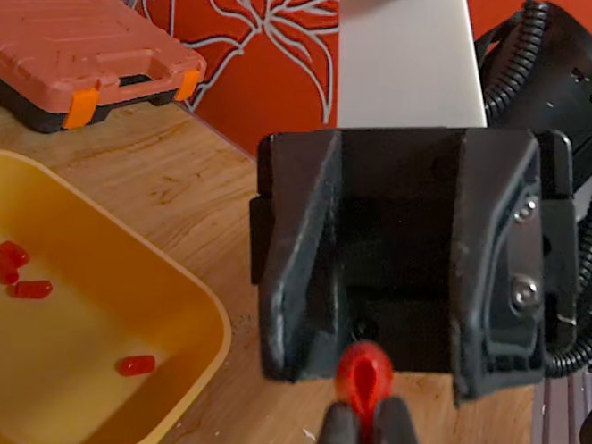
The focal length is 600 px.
Query: Determine whether the spot at pixel column 218, row 68 is located at a distance greater than 50 centimetres from the camera. Write 1 for yes and 0 for no.
Result: 1
Query: Measure the spot at pixel column 218, row 68 to the spot at pixel column 286, row 190, straight line. Give it in cm.
Result: 75.3 centimetres
Query: distance from camera to the spot at pixel column 127, row 357? Give it in cm.
Result: 46.7 centimetres
Query: From where this photo was taken, how far away is the spot at pixel column 286, row 190? Give it in cm.
Result: 16.1 centimetres
Query: If I drew a straight line from the spot at pixel column 241, row 45 to the spot at pixel column 173, row 67, how long would it be? Give it in cm.
Result: 12.3 centimetres
Query: How far off is the spot at pixel column 195, row 35 from the spot at pixel column 127, row 357? Give it in cm.
Result: 53.6 centimetres
Query: Tell me the distance from the viewpoint to the spot at pixel column 173, row 67. Give it in cm.
Result: 76.9 centimetres
